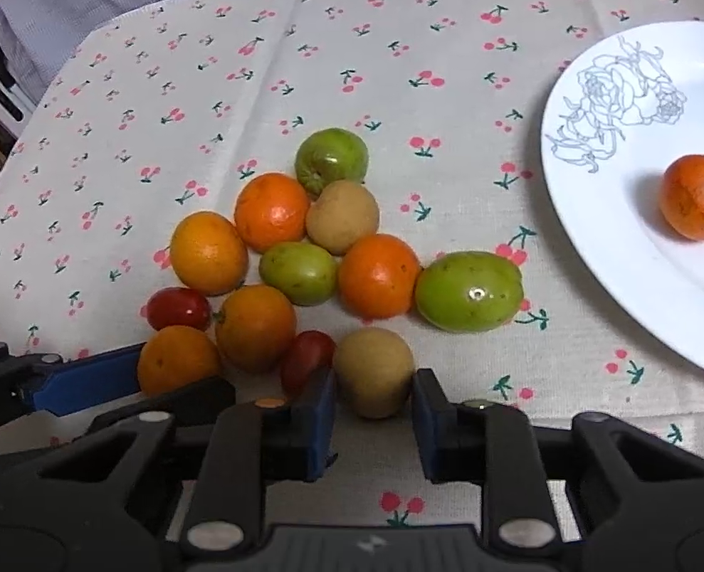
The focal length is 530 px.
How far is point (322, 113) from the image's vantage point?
0.858 ft

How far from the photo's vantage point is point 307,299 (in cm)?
19.8

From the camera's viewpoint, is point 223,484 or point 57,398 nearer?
point 223,484

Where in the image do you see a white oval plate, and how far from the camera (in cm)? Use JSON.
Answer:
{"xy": [627, 219], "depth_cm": 17.7}

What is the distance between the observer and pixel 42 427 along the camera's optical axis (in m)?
0.211

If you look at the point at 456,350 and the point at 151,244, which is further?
the point at 151,244

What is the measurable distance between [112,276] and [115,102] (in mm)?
158

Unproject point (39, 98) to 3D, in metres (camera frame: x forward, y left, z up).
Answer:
(0.715, 0.513, 0.296)

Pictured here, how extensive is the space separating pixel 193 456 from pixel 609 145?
0.637 feet

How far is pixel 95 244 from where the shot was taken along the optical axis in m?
0.262

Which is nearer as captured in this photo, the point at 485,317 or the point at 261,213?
the point at 485,317

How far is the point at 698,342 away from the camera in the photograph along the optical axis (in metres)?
0.143

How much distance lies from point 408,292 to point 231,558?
13.4 cm

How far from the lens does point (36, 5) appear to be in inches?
20.93

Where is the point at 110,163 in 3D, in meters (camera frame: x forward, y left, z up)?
(0.295, 0.148, 0.073)

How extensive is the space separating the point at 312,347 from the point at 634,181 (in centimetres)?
14.2

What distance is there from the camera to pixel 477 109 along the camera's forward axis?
0.237 metres

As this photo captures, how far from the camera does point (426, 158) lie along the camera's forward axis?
230mm

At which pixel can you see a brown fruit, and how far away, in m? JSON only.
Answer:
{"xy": [374, 372], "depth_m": 0.150}
